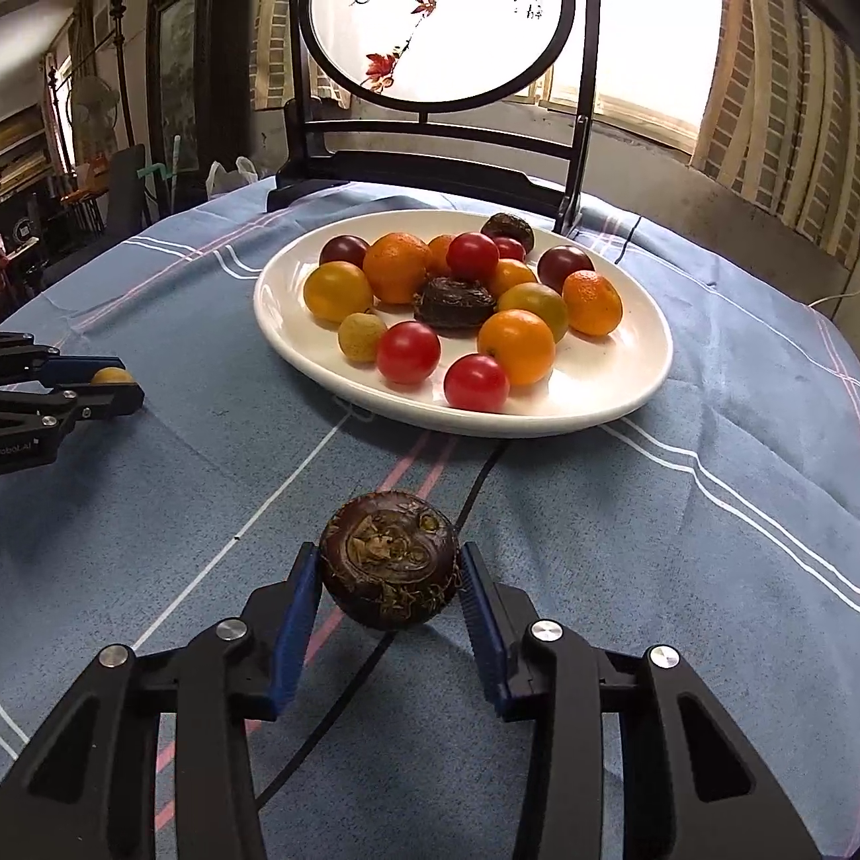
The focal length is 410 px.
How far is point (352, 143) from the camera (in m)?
1.05
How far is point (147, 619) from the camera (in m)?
0.13
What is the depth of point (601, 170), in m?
0.74
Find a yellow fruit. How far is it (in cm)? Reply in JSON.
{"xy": [111, 376], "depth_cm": 18.4}
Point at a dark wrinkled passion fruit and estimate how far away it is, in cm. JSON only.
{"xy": [390, 559], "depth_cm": 10.7}
